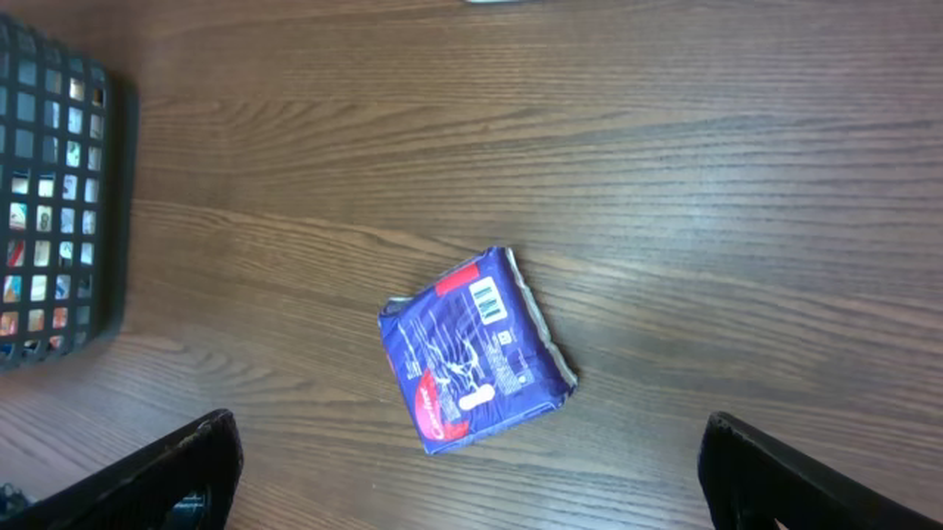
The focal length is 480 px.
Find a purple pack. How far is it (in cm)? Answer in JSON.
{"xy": [482, 373], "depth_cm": 35.6}
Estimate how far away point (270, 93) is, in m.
0.514
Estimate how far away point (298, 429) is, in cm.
49.3
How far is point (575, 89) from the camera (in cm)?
39.5
